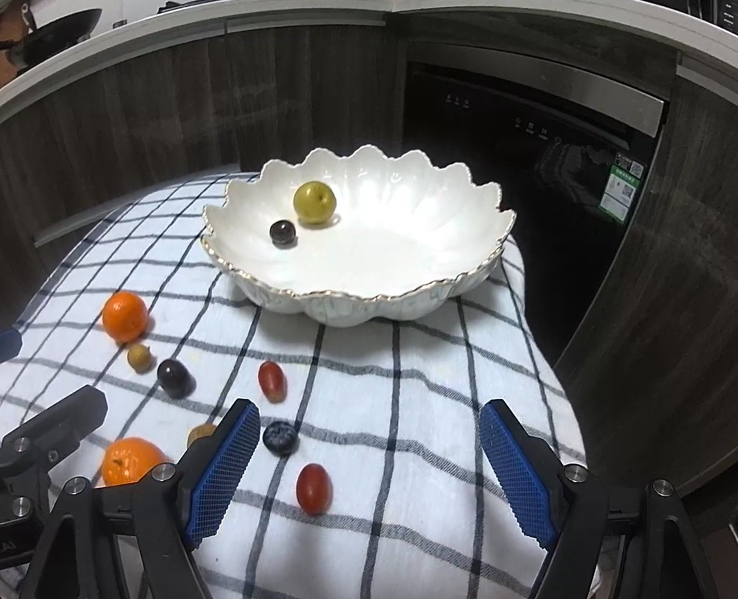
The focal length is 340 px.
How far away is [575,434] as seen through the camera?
19.5 cm

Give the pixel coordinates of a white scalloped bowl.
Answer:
(341,292)

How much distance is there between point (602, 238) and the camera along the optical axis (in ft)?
1.253

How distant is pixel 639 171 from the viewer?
292 millimetres

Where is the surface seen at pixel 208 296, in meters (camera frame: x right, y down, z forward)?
(-0.152, -0.004, 0.299)

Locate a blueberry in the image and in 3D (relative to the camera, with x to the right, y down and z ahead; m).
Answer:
(280, 437), at (-0.052, 0.081, 0.185)

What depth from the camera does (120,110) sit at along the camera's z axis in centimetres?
49.0

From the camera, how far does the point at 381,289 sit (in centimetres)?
29.4

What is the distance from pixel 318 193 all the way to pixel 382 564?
0.333 meters

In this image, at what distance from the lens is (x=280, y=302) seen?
9.03 inches

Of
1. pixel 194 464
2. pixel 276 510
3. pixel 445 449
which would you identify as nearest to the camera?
pixel 194 464

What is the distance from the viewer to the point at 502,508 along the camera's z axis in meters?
0.153

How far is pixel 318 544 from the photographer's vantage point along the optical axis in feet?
0.482

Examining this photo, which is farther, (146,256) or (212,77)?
(212,77)

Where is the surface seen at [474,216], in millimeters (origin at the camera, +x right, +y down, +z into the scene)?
(107, -84, 329)

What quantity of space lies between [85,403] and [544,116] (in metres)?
0.572

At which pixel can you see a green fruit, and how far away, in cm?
[314, 201], 34.9 cm

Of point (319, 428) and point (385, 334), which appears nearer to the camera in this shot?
point (319, 428)

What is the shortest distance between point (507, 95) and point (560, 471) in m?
0.565

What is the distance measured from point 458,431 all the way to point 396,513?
65mm

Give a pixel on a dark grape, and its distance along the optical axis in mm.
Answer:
(283, 232), 335 mm
